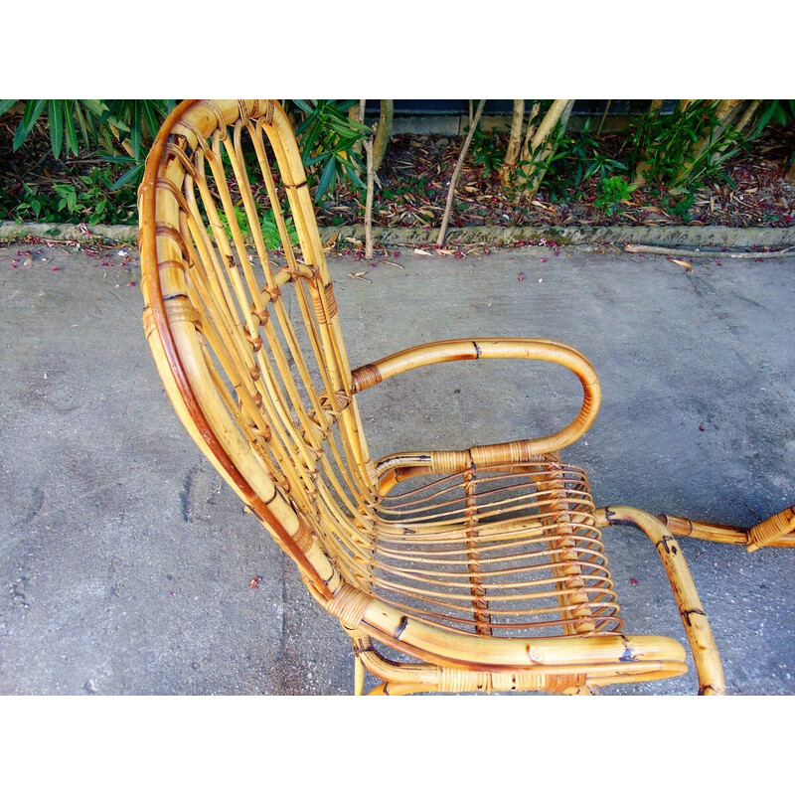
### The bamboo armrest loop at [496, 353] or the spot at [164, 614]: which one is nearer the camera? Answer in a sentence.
That would be the bamboo armrest loop at [496, 353].

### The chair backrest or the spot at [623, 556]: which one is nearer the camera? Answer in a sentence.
That would be the chair backrest.

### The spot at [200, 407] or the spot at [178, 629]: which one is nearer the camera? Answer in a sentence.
That would be the spot at [200, 407].

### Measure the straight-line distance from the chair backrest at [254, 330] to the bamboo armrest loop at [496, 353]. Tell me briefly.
Roughly 0.43 meters.

